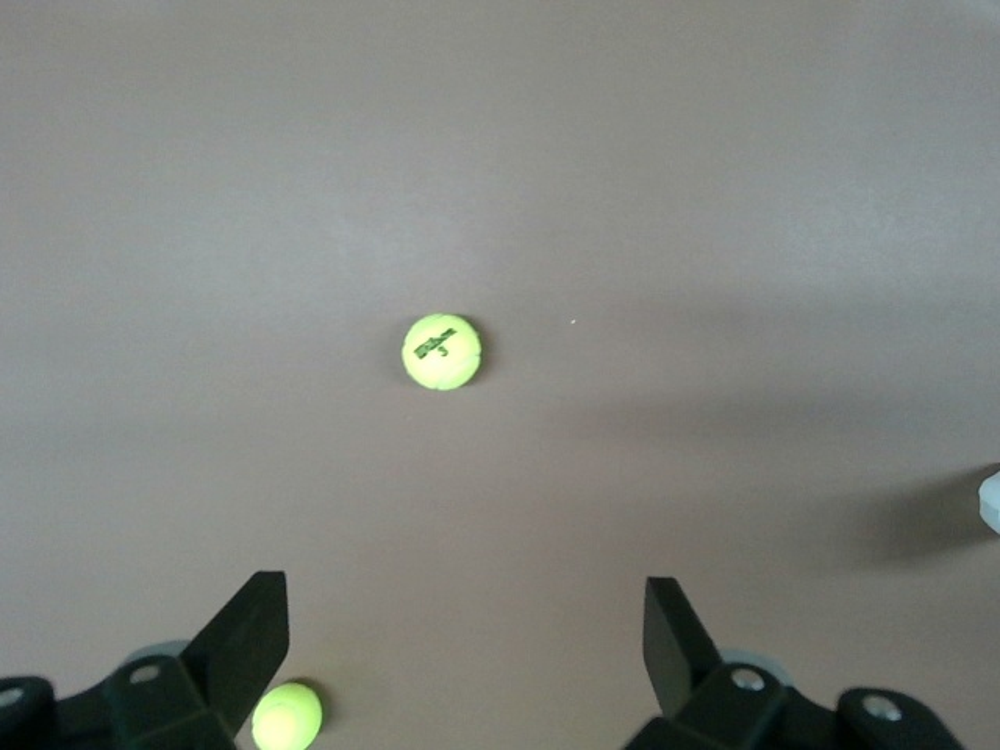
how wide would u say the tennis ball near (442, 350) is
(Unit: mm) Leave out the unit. 68
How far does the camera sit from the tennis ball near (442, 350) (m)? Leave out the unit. 0.519
